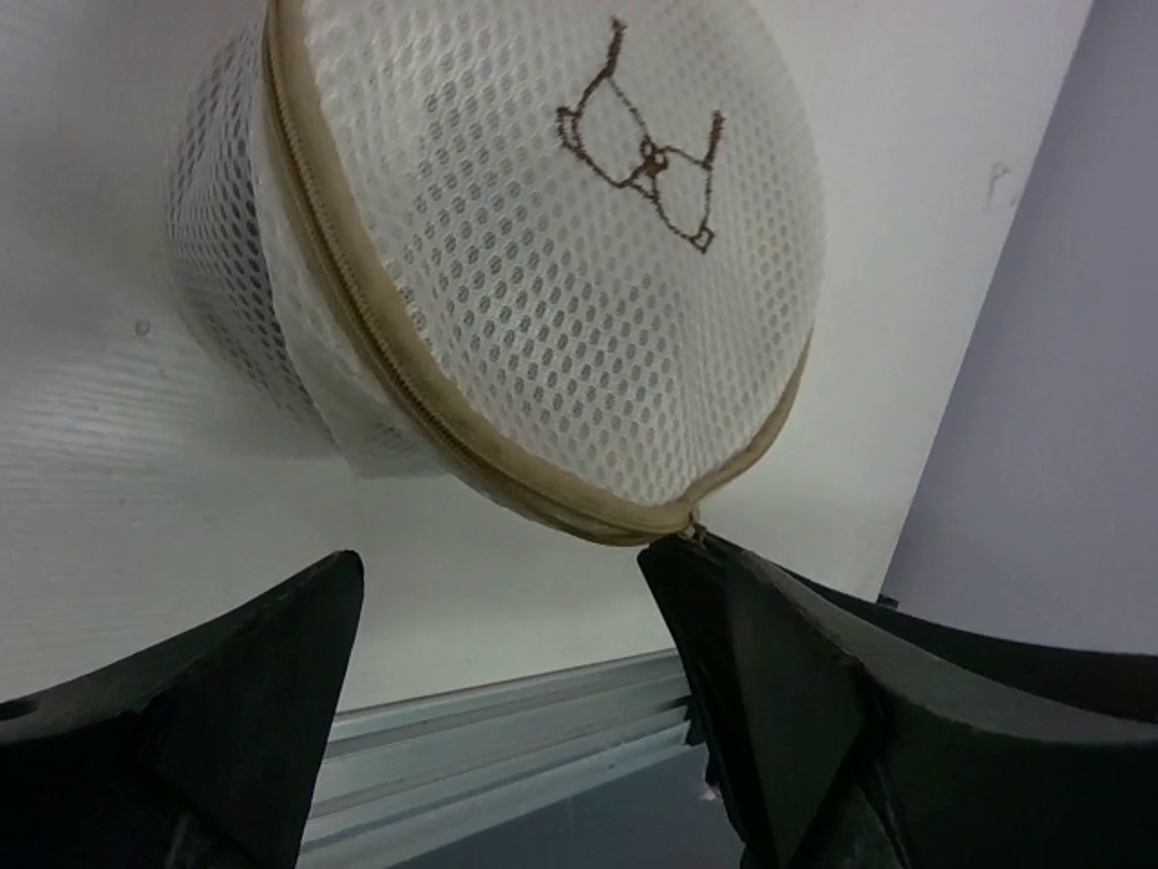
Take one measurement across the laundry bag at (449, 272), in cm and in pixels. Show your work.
Actual size ~ 18.4 cm
Edges: (172, 272), (820, 272)
Size in pixels = 820 - 172 = 648 px
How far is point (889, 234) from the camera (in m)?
0.53
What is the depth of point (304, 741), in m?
0.11
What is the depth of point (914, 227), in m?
0.56
